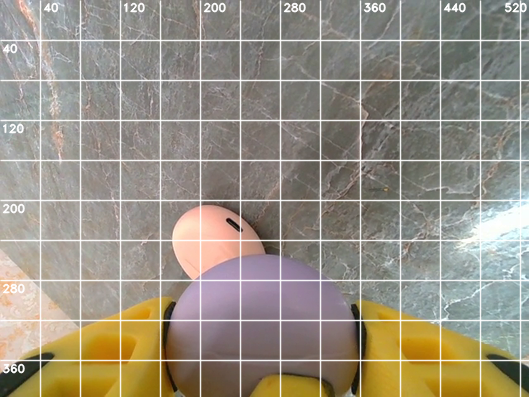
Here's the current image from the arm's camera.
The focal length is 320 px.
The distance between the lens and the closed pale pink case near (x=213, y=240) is 13.9 cm.
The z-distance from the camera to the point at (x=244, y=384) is 7.0 cm.
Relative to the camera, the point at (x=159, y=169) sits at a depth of 16.5 cm.
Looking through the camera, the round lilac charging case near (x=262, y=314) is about 6.9 cm away.
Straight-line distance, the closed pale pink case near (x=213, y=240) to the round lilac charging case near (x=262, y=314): 7.3 cm.
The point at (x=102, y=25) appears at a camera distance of 13.2 cm.
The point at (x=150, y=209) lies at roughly 18.9 cm from the camera.
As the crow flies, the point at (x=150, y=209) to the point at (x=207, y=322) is 13.3 cm.
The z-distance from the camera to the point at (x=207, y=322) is 7.0 cm.
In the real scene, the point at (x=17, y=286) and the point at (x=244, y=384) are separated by 61.4 cm, point to point.
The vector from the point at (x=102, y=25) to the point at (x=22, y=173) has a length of 19.6 cm.
